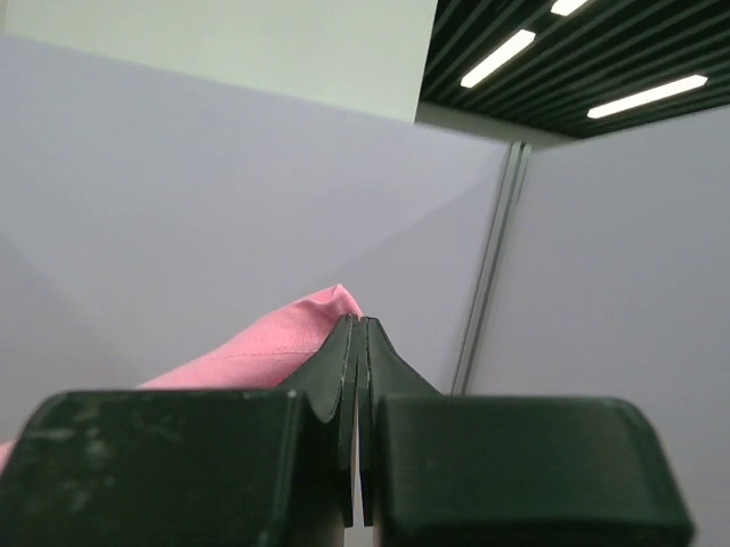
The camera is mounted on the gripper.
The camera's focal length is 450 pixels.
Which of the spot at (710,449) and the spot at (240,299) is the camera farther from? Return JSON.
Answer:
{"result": "spot at (240,299)"}
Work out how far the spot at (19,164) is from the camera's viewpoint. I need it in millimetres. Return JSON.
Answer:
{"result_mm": 711}
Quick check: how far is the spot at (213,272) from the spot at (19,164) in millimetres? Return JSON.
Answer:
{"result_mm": 347}
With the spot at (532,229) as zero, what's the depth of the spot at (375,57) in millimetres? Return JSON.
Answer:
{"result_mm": 253}
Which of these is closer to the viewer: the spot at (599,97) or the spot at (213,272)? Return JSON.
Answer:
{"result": "spot at (213,272)"}
